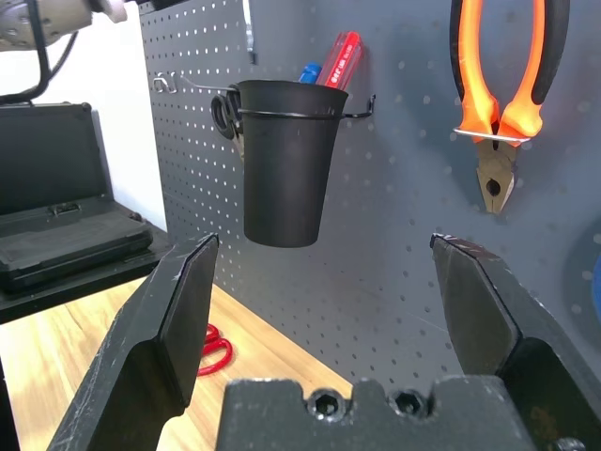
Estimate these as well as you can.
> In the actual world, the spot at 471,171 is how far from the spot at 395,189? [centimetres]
About 6.6 centimetres, straight-line.
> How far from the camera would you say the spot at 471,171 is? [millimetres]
Approximately 266 millimetres.
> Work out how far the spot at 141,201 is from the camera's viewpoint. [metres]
It's about 1.182 metres away.
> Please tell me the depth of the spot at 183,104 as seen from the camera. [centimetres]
About 56.1 centimetres from the camera.
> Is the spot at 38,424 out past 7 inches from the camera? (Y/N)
Y
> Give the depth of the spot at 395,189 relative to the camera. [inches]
It's about 12.5 inches away.
